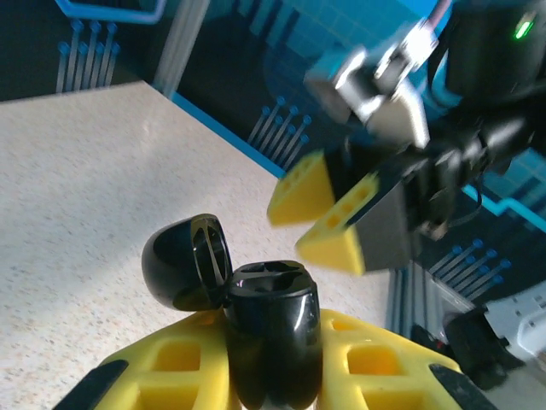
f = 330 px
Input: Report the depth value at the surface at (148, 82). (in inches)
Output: 31.0
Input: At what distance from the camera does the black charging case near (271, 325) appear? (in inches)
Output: 2.6
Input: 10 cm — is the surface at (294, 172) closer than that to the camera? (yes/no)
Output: No
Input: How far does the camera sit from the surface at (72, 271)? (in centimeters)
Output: 37.3
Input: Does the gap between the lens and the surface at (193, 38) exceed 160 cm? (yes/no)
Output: No
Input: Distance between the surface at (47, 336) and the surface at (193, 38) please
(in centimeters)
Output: 67.1
